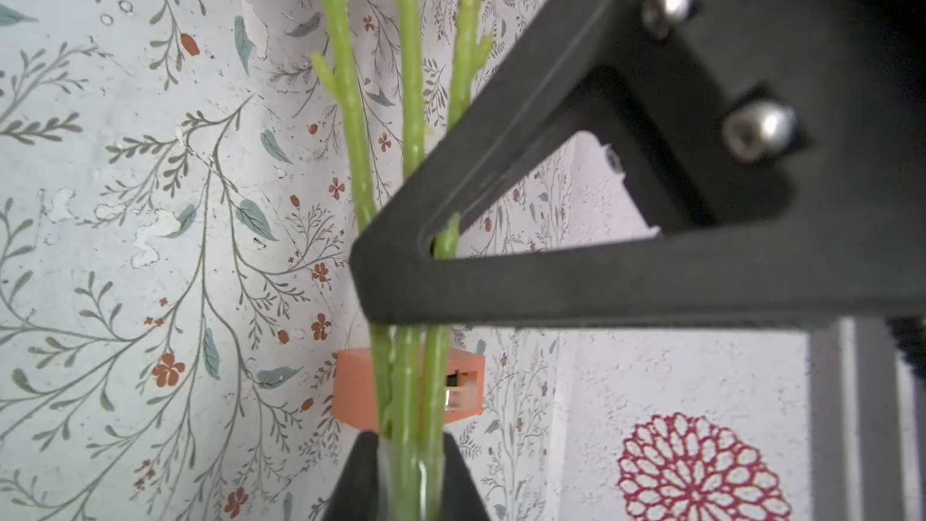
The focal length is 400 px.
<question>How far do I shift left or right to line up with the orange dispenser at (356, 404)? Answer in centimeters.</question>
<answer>3.5 cm to the left.</answer>
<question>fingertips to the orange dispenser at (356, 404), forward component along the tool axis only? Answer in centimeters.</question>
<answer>13.0 cm.</answer>
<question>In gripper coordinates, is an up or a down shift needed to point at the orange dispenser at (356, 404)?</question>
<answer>Down.</answer>
